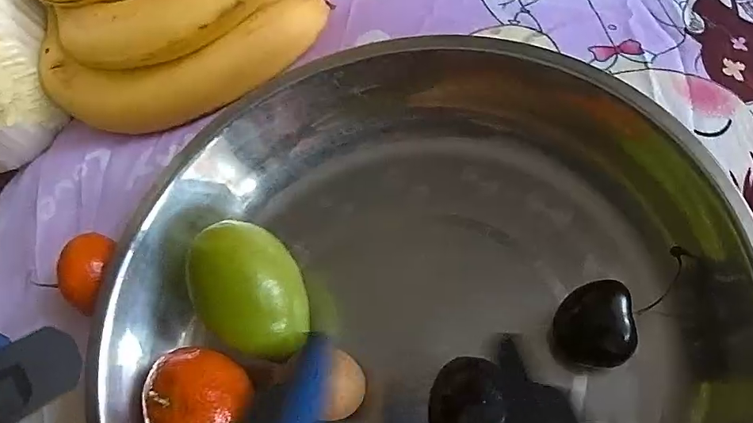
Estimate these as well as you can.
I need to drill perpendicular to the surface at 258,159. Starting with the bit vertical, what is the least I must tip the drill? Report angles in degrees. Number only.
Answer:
57
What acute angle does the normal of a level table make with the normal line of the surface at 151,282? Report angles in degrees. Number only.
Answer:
57
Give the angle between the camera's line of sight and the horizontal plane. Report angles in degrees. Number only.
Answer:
58
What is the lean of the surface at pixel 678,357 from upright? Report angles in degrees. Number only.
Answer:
68
